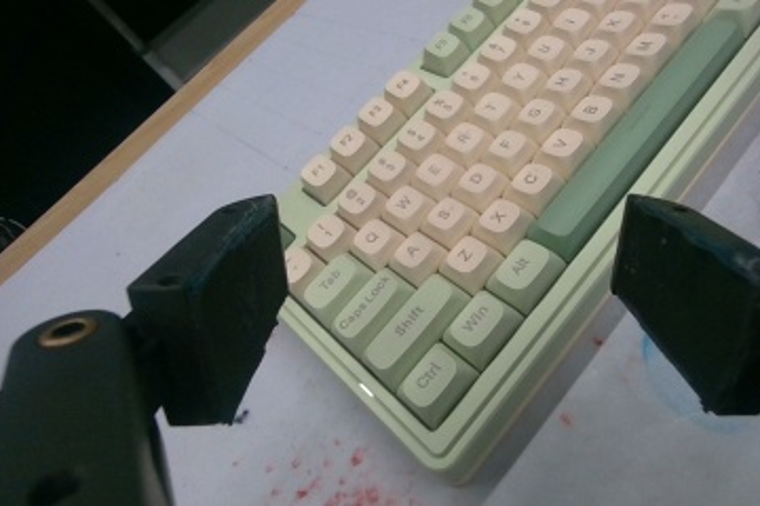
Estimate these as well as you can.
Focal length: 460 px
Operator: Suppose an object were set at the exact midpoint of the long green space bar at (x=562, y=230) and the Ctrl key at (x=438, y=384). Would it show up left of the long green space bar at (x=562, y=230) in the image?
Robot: Yes
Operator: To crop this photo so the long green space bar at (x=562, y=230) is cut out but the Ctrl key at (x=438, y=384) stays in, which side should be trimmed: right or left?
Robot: Right
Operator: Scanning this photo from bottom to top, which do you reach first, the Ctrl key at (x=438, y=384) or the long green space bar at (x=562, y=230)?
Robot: The Ctrl key
